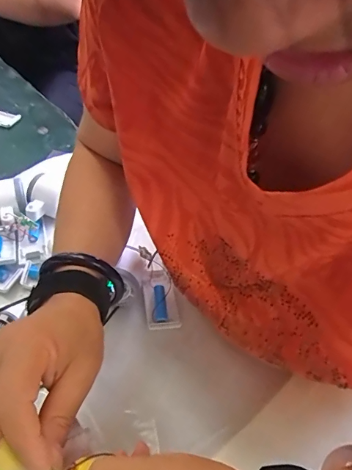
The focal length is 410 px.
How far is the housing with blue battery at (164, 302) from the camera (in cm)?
51.2
